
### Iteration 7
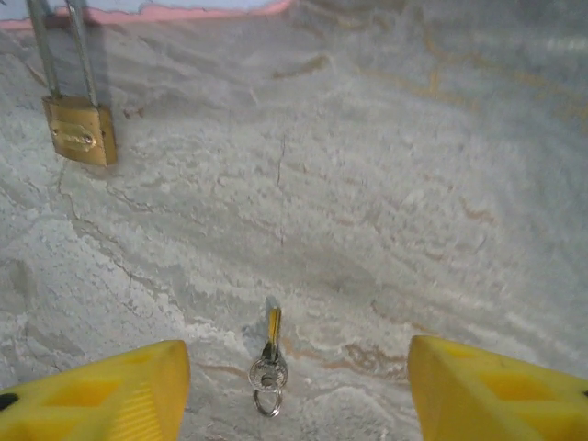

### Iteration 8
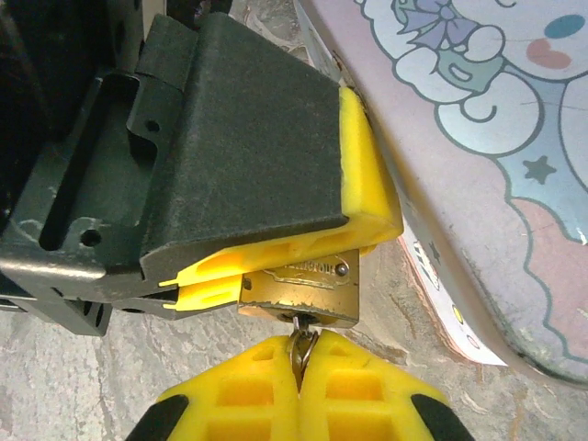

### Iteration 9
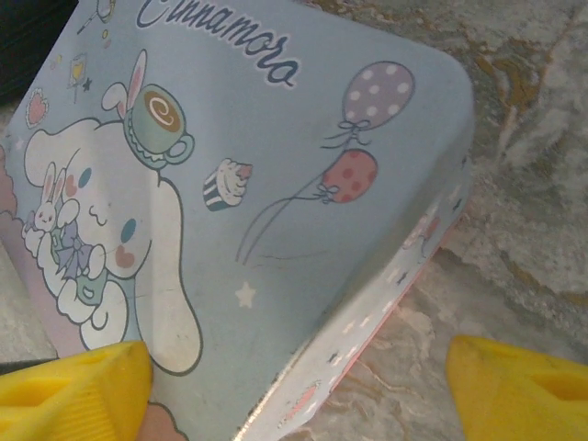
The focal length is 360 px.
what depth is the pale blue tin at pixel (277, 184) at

Maybe 88 millimeters.

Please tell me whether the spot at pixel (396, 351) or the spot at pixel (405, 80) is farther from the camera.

The spot at pixel (396, 351) is the farther one.

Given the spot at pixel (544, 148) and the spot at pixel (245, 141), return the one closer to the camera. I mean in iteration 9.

Should be the spot at pixel (245, 141).

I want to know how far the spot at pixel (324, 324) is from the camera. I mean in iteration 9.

Estimated at 75 millimeters.

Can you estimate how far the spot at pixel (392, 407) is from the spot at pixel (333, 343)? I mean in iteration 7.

Best guess: 32 millimeters.

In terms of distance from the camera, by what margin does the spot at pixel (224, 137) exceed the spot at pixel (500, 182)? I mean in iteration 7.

Around 27 millimeters deeper.

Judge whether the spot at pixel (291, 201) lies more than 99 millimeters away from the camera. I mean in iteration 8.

no

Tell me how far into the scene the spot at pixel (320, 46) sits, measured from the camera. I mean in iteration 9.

Somewhere near 91 millimeters.

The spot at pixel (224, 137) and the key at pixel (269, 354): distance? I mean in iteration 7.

I'd say 94 millimeters.

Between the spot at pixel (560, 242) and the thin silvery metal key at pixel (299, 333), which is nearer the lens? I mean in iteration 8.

The spot at pixel (560, 242) is nearer.

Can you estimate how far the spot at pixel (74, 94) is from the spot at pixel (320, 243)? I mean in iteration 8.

Around 56 millimeters.

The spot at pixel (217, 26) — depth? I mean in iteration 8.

Its depth is about 78 millimeters.

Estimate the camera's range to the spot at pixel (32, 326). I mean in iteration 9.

245 millimeters or so.

